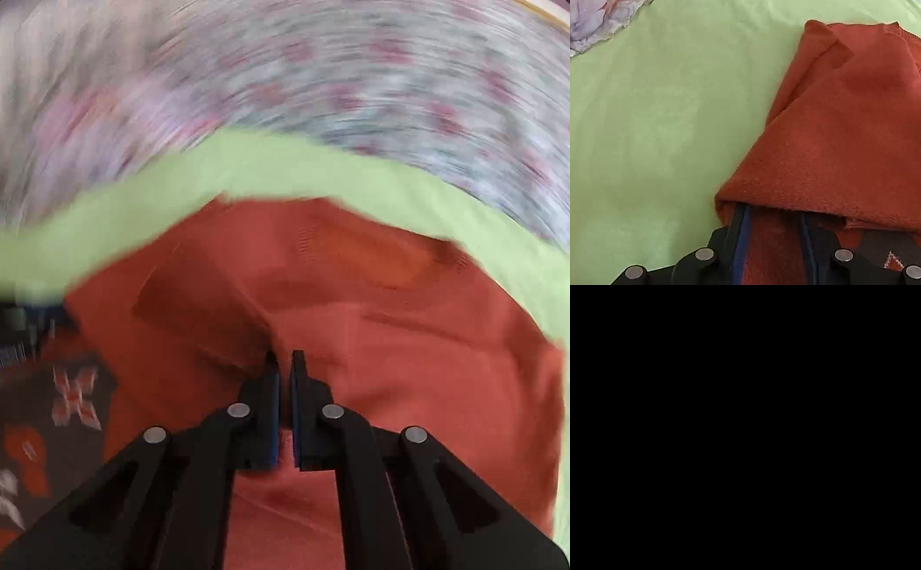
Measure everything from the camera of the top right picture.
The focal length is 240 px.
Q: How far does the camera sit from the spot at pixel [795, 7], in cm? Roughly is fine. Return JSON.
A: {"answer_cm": 27}
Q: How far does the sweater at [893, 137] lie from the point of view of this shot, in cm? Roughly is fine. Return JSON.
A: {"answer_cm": 13}
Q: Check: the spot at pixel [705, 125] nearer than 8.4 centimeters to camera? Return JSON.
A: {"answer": false}
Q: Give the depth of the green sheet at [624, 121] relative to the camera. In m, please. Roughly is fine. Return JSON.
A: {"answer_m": 0.18}
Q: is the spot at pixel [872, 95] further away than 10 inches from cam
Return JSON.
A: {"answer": false}
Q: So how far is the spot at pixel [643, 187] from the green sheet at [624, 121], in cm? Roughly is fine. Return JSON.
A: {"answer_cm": 7}
